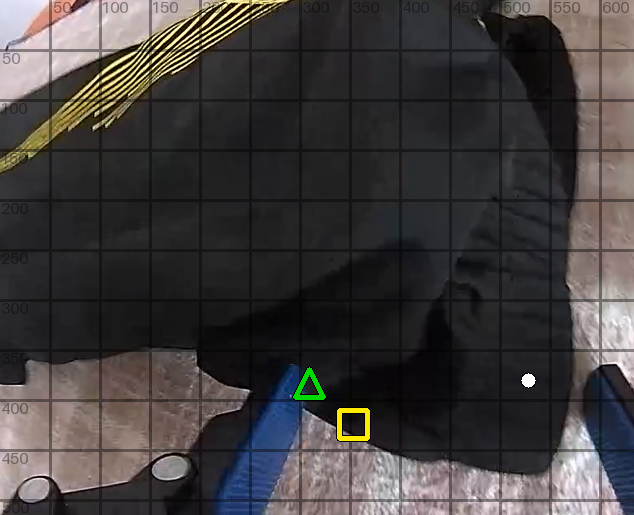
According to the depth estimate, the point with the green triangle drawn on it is 4.7 inches from the camera.
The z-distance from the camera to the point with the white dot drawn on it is 3.9 inches.
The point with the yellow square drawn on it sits 4.7 inches from the camera.
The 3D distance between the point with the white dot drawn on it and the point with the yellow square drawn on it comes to 1.7 inches.
